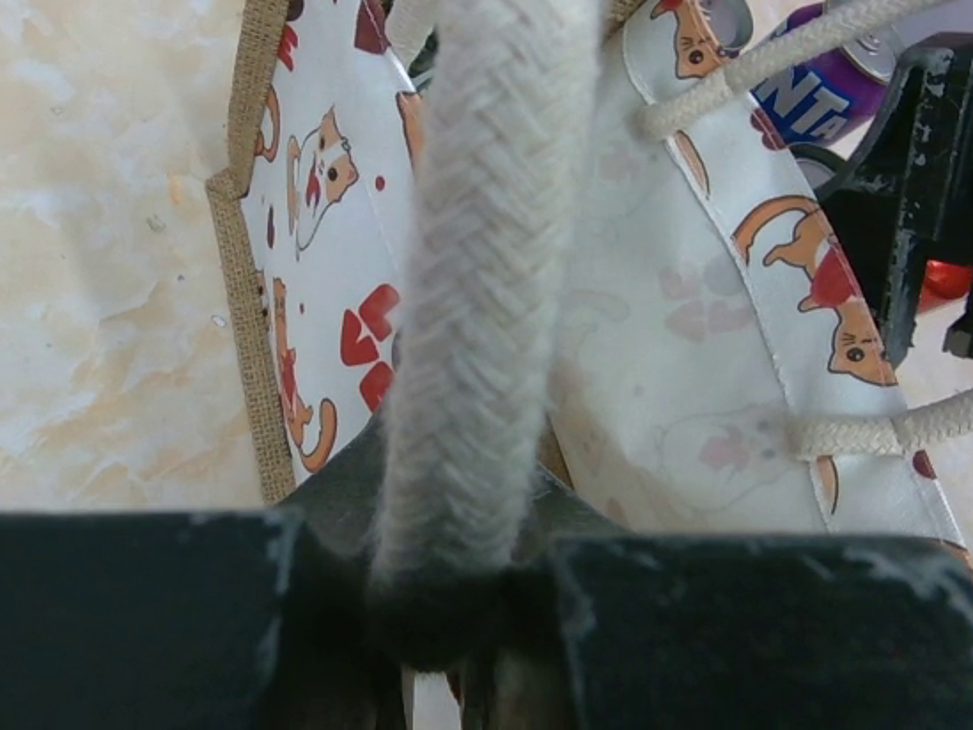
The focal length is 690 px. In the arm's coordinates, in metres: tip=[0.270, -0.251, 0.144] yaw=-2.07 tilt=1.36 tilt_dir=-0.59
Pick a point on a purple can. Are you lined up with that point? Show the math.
Purple can: pixel (821, 100)
Going straight down, the gripper lands at: (313, 505)
Offset right in the picture ≈ 0.206 m
Offset up in the picture ≈ 0.184 m
Picture right, in the arm's axes = (cos(yaw), sin(yaw)) = (cos(-2.07), sin(-2.07)) = (-0.479, -0.878)
Picture up, in the arm's axes = (-sin(yaw), cos(yaw)) = (0.878, -0.479)
Move = offset right × picture right + offset up × picture up = 0.206 × (-0.479, -0.878) + 0.184 × (0.878, -0.479) = (0.063, -0.269) m
Goal = tip + move = (0.270, -0.251) + (0.063, -0.269) = (0.333, -0.520) m
Length of the move = √(0.063² + (-0.269)²) = 0.276 m
Lined up (within 0.02 m)? 0.276 ≥ 0.02, so no
